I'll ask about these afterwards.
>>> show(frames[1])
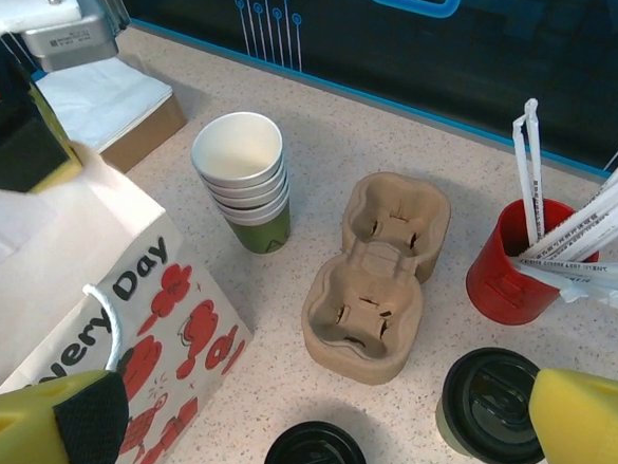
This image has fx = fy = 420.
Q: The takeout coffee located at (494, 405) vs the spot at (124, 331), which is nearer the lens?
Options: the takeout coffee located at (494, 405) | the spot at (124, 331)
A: the spot at (124, 331)
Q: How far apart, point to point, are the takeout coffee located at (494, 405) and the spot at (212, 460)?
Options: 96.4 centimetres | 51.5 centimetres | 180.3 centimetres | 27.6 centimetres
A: 27.6 centimetres
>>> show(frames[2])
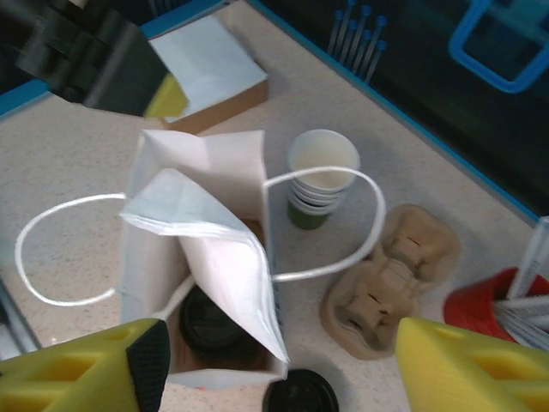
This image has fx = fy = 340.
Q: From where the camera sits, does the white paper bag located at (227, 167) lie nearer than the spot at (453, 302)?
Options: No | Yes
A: Yes
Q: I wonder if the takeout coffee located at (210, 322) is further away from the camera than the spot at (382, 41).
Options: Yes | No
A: No
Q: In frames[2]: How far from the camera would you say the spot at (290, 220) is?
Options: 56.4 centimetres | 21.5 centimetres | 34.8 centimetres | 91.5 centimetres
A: 56.4 centimetres
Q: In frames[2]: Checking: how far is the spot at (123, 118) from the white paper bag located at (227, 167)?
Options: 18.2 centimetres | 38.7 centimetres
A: 38.7 centimetres
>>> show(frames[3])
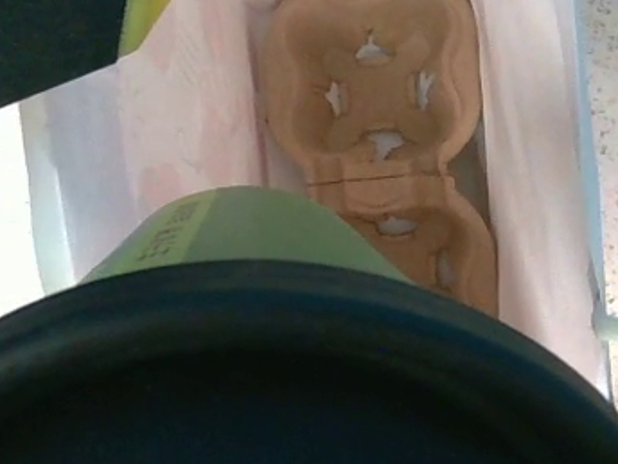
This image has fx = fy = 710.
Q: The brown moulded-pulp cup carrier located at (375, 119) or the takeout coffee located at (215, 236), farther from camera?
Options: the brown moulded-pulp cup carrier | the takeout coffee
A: the brown moulded-pulp cup carrier
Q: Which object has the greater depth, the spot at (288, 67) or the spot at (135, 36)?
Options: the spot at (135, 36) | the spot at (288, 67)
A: the spot at (288, 67)
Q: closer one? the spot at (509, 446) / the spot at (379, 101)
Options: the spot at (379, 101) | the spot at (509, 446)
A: the spot at (509, 446)
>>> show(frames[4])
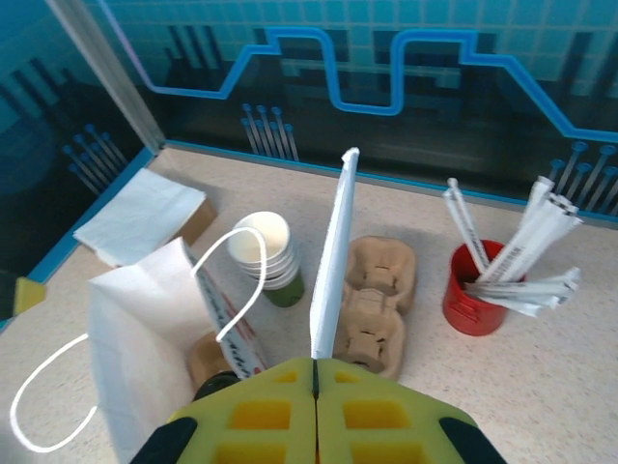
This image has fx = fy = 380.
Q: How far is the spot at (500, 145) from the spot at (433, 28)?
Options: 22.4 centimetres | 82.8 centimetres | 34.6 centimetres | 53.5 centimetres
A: 22.4 centimetres
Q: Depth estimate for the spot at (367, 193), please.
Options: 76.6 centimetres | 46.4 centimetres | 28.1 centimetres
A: 76.6 centimetres
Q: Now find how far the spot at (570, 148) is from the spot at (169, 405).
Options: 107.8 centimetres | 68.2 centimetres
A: 68.2 centimetres
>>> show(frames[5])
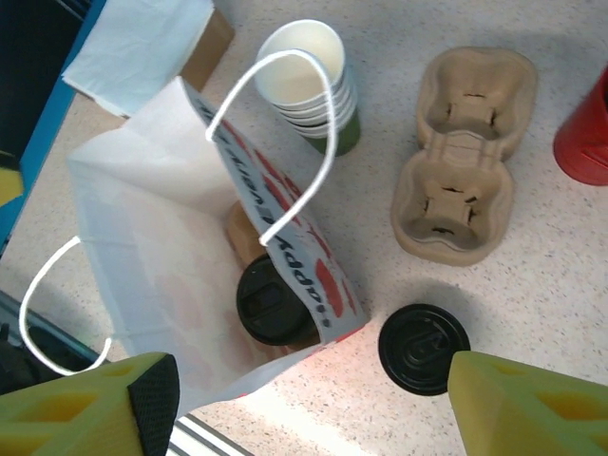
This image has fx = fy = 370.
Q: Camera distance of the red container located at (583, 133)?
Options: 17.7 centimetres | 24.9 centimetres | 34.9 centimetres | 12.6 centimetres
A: 34.9 centimetres
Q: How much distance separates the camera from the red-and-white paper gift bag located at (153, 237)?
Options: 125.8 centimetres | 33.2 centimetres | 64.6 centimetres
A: 33.2 centimetres
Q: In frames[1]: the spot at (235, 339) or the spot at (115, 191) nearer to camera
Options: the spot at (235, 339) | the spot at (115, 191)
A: the spot at (115, 191)
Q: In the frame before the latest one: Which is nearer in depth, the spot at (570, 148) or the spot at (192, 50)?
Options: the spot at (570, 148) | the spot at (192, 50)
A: the spot at (570, 148)
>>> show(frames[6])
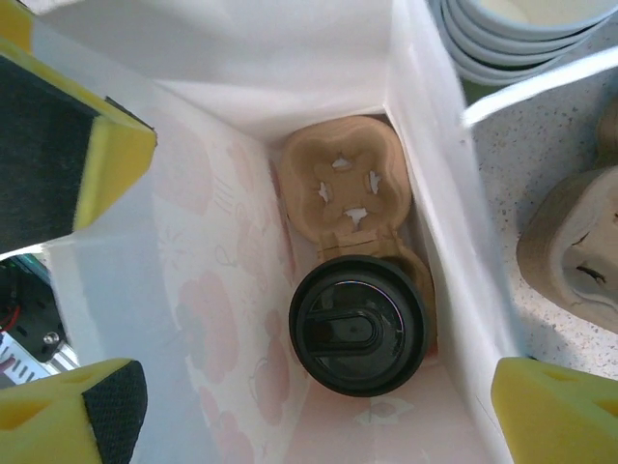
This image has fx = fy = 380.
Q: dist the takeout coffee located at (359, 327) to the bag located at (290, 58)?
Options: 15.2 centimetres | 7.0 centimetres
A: 15.2 centimetres
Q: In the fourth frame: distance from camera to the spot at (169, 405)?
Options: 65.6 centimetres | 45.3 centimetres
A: 45.3 centimetres
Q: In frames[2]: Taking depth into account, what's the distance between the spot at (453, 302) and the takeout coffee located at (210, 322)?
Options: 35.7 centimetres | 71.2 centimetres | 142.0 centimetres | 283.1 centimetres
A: 35.7 centimetres
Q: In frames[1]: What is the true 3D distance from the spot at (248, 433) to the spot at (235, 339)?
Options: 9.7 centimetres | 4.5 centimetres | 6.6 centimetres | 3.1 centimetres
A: 9.7 centimetres
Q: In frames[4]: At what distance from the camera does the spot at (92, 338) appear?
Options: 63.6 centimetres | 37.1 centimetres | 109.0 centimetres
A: 37.1 centimetres
